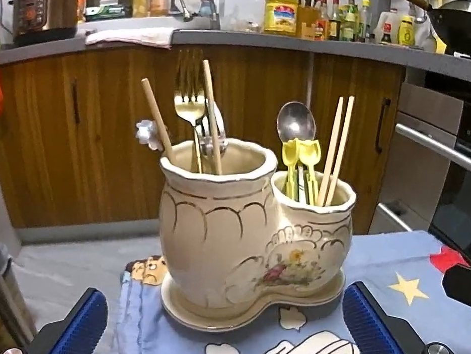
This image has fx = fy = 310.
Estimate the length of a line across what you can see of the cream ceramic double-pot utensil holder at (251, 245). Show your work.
Actual size ≈ 14.6 cm
Edge pixels: (258, 144), (258, 315)
Apparent size = 315 - 144 = 171 px
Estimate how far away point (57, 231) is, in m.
1.13
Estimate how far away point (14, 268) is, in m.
1.00
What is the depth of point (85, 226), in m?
1.15
